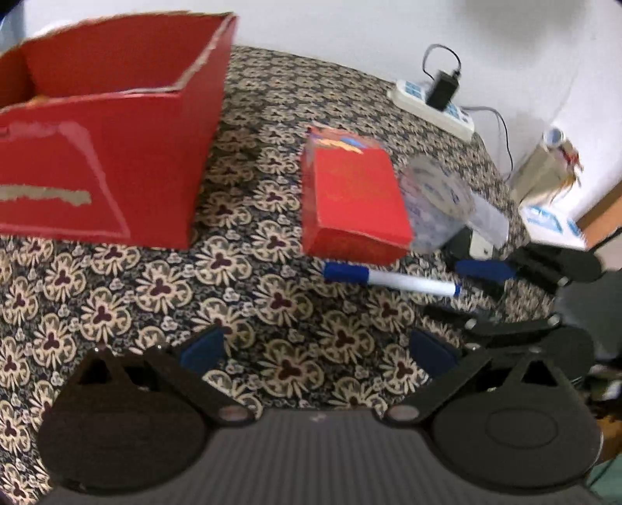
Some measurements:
When you look at this photo, can you tell me which of the two, the patterned cloth at pixel column 272, row 241 or the point at column 374, row 40, is positioned farther away from the camera that took it? Answer in a sentence.
Answer:
The point at column 374, row 40 is the more distant one.
Can you tell how far the point at column 151, row 190 is from the camera? In inches, please. Tell me briefly.
Answer:
6 inches from the camera.
How far off is the point at column 373, row 457 from whoever took this picture? In inches, please. Tell me briefly.
Answer:
About 2 inches from the camera.
Quick sanity check: the point at column 427, row 187 more than 8 inches out from the camera? Write 1 for yes and 0 for no.
Answer:
1
Find the real distance, not the image one, between the point at column 373, row 457 and the patterned cloth at pixel column 272, row 241. In inches, please. Tell me briefly.
Answer:
8 inches or so.
Please identify which of the point at column 123, row 380 and the point at column 276, row 290 is nearest the camera. Answer in a sentence.
Answer:
The nearer one is the point at column 123, row 380.
Please report the distance between the lens and the point at column 307, row 43. In inches, please. Answer in a sentence.
Answer:
The depth is 18 inches.
